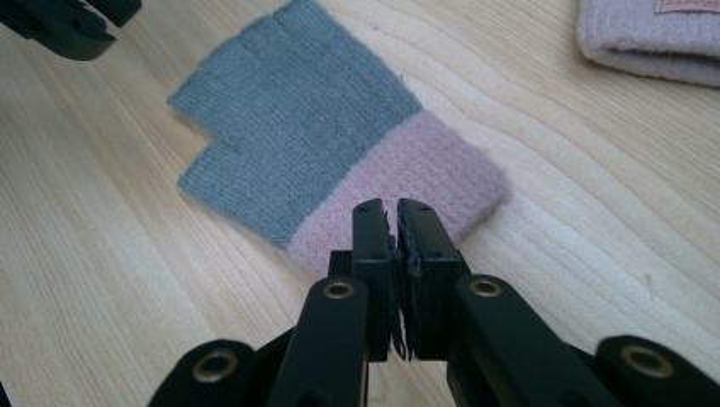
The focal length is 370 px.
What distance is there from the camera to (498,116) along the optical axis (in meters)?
0.167

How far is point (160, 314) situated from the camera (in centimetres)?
15.6

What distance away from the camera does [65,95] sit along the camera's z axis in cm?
20.2

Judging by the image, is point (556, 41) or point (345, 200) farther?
point (556, 41)

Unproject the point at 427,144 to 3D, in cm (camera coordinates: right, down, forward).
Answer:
(2.8, -2.4, 15.5)

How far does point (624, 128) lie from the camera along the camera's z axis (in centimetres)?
15.8

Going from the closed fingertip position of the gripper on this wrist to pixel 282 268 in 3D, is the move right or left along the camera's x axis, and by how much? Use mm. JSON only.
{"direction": "left", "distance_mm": 41}

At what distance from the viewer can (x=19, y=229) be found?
0.585 ft

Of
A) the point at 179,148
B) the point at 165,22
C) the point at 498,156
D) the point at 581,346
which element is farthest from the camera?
the point at 165,22

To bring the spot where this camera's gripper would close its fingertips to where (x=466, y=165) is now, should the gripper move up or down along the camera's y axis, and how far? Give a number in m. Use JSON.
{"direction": "up", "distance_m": 0.022}

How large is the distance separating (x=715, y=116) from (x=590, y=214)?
7.1 centimetres

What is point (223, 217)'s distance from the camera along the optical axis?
0.548ft

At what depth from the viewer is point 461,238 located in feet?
0.481

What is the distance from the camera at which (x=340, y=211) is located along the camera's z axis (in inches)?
5.85

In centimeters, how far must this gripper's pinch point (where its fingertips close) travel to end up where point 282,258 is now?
6.4

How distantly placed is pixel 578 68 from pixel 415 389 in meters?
0.158

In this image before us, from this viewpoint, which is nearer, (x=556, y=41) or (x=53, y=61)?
(x=556, y=41)

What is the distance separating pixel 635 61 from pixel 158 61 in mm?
234

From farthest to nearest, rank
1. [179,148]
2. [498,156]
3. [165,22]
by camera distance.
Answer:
[165,22], [179,148], [498,156]

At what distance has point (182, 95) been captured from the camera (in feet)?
0.609

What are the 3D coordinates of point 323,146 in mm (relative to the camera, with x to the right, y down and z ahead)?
(-16, -25, 164)

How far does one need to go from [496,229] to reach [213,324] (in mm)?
123

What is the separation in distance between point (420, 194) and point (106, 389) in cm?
14.9

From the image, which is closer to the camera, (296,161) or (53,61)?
(296,161)

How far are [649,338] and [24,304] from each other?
0.258 meters

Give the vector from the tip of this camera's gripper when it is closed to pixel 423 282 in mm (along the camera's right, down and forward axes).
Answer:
(4, 9, -39)

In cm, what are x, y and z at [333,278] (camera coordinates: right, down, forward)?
(-0.5, 1.5, 7.2)
